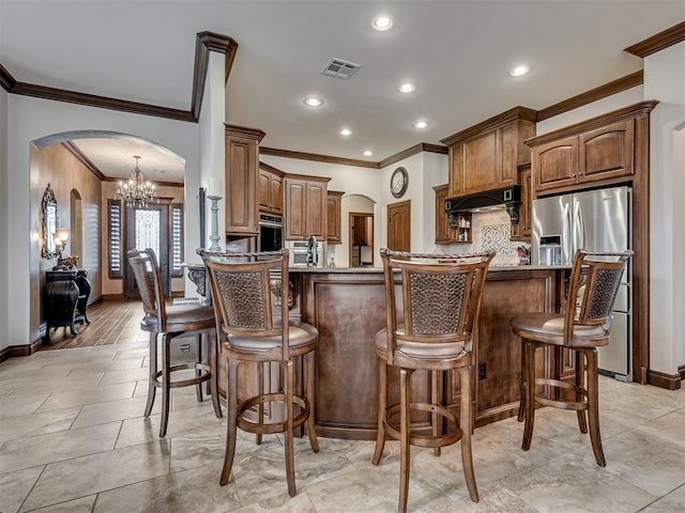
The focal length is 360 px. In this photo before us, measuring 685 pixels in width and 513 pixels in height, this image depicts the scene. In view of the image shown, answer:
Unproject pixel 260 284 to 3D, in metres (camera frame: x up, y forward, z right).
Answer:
(-0.12, 1.57, -0.36)

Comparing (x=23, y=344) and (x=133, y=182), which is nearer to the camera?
(x=23, y=344)

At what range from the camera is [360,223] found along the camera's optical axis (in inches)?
354

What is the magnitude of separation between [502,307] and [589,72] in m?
3.02

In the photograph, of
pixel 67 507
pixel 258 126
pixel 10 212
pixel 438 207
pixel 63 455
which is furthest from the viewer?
pixel 438 207

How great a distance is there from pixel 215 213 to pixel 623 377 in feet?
12.6

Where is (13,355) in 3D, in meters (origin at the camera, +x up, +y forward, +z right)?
(-1.07, 3.91, -3.57)

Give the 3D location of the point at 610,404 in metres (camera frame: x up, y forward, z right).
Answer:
(-1.12, 2.72, 2.02)

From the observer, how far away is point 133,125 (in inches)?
175

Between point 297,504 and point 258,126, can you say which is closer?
point 297,504

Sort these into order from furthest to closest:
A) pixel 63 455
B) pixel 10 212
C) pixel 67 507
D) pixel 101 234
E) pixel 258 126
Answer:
1. pixel 101 234
2. pixel 258 126
3. pixel 10 212
4. pixel 63 455
5. pixel 67 507

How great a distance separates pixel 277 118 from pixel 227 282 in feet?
13.2

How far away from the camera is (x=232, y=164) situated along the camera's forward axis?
3.49m

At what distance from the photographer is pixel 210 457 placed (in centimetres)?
199

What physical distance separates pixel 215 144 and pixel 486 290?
2.54 meters

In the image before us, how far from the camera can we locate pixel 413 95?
4332 mm

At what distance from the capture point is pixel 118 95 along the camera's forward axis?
4227 millimetres

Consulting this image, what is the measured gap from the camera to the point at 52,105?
4.11 meters

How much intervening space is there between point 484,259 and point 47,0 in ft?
11.7

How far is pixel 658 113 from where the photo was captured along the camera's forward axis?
122 inches

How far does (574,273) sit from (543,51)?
2650 mm

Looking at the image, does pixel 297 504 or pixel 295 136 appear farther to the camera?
pixel 295 136

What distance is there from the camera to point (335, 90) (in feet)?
13.8
